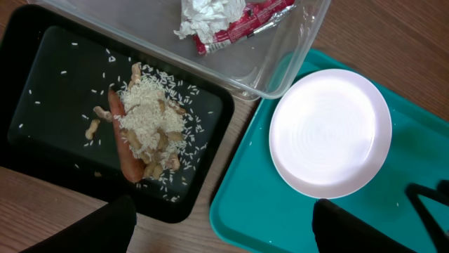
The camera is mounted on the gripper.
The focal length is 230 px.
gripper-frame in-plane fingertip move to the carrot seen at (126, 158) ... Left by 13 cm; down by 9 cm
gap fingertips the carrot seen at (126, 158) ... 23 cm
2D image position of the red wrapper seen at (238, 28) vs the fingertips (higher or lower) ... Higher
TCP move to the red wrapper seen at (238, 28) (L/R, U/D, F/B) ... Right by 2 cm; up by 6 cm; forward by 24 cm
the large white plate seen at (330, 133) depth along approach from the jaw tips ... 23 cm
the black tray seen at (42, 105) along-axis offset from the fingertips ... 21 cm
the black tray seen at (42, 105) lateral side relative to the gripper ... Left
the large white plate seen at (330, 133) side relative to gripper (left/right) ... Right
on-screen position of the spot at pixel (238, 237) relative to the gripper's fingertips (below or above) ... Below
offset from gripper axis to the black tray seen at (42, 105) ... Left by 24 cm; down by 3 cm
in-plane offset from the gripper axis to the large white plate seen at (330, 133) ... Right by 16 cm; down by 9 cm
